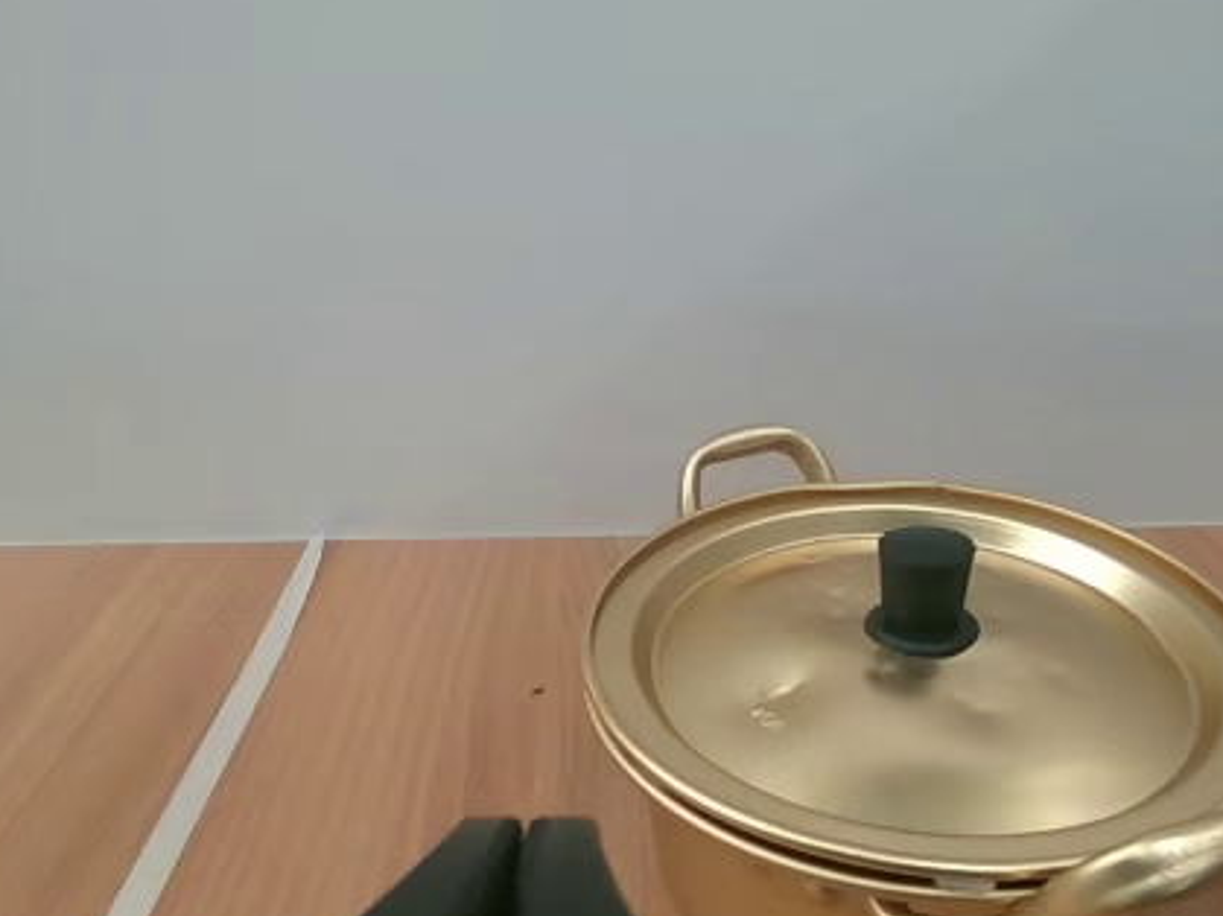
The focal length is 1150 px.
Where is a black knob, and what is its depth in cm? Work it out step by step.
Position in the image: (920, 590)
Endpoints: (922, 526), (922, 657)
Size in the image = 657 - 526 = 131 px
Real size ≈ 3.3 cm
Depth = focal length × real size / size in the image = 1150 × 3.3 / 131 = 29.0 cm
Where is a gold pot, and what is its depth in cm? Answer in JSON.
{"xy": [935, 745], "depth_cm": 25.4}
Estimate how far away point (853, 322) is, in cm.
45.5
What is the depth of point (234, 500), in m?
0.50
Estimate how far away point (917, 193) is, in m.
0.43
